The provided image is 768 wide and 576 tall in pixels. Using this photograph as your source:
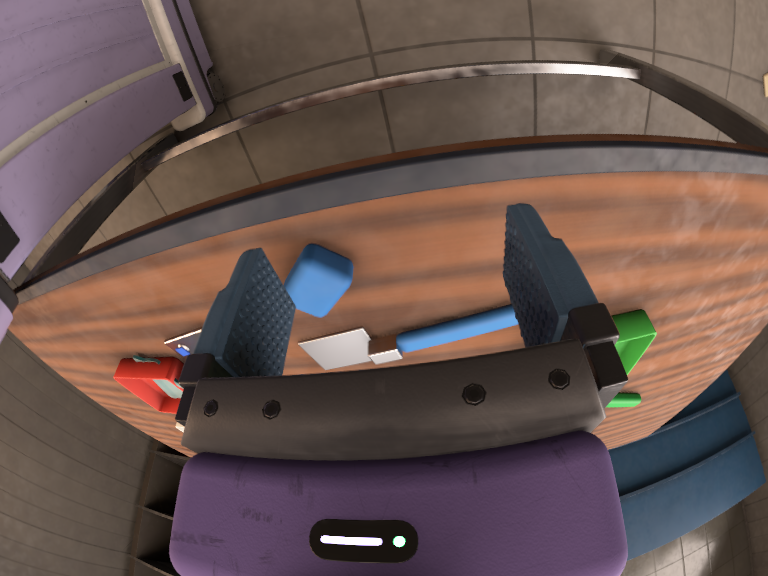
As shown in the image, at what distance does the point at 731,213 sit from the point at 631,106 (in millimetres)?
910

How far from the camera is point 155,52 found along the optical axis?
46.9 centimetres

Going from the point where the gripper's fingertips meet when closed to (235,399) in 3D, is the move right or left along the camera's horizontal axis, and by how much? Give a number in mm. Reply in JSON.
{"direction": "left", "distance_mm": 37}

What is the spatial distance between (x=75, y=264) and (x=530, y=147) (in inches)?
15.63

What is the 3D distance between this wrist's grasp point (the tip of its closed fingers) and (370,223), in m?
0.09

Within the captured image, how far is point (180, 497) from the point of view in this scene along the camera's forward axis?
0.174ft

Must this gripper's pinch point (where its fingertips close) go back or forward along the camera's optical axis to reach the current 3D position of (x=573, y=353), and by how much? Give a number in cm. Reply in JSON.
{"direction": "back", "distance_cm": 7.1}

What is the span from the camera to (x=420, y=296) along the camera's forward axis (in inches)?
10.26

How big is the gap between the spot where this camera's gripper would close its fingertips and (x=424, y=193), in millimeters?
81

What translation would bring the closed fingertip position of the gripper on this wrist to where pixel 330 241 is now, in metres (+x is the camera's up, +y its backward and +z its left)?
(0.021, -0.089, 0.038)

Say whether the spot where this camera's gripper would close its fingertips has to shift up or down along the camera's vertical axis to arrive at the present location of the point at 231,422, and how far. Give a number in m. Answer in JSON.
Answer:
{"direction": "down", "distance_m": 0.042}

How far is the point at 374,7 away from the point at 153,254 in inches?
31.81

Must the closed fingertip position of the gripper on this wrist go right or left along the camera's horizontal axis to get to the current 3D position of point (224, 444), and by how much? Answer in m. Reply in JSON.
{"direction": "left", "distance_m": 0.037}

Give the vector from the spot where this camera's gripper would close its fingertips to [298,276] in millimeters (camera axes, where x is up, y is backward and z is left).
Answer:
(-3, -78, 57)

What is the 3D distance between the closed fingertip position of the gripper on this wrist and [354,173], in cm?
7.5

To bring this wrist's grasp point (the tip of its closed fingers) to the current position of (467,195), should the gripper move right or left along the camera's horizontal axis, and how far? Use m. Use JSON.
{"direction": "right", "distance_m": 0.050}

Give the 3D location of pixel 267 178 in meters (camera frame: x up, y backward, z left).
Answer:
(0.360, -0.995, 0.383)

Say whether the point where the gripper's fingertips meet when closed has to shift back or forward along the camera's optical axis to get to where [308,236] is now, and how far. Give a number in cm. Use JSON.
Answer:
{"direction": "forward", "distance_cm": 8.6}

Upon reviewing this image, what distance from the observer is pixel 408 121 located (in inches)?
34.09

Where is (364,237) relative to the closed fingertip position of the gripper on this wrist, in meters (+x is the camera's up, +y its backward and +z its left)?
(0.023, -0.087, 0.014)
